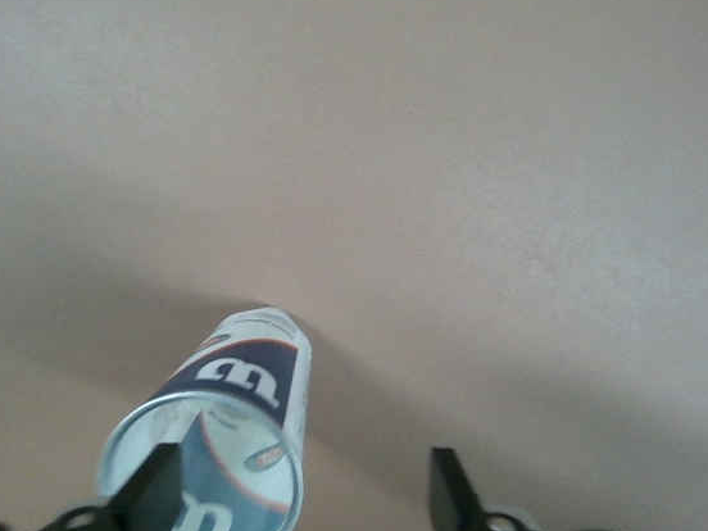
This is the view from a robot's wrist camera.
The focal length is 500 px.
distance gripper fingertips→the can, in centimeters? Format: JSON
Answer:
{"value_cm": 4.5}
